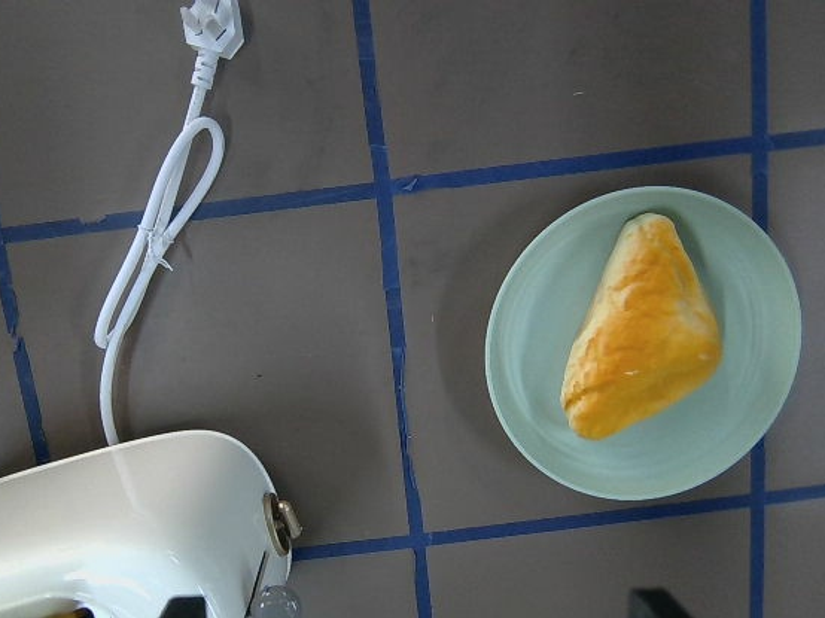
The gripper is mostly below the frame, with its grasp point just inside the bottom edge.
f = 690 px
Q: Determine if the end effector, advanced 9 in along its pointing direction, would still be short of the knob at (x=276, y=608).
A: No.
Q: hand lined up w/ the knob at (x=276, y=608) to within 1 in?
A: No.
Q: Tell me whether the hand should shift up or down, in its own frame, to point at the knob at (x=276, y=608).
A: Down.
